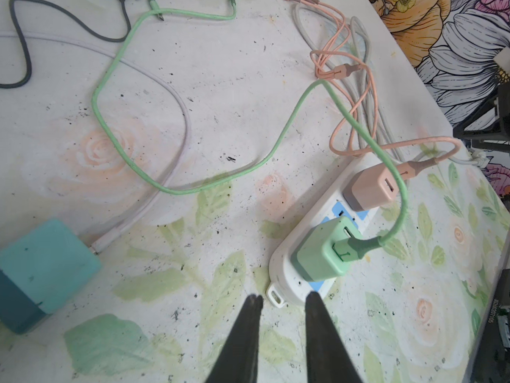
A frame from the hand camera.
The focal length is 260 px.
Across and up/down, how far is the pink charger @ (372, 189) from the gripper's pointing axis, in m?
0.084 meters to the right / 0.038 meters down
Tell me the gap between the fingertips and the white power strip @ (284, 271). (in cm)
around 11.8 centimeters
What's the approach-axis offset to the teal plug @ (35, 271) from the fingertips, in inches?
around 1.6 inches
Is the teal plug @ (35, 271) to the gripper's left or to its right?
left
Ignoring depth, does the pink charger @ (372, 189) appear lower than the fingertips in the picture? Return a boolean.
false
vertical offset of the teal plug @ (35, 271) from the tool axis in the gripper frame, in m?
0.025 meters down
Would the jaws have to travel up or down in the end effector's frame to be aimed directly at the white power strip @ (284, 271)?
down
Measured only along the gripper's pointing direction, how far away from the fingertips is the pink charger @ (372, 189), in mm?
around 140 millimeters
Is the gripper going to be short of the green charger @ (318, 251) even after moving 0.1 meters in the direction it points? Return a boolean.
false
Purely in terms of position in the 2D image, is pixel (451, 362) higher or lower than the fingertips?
lower
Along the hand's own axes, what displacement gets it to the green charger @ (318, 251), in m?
0.026 meters to the right / 0.046 meters down / 0.075 meters forward
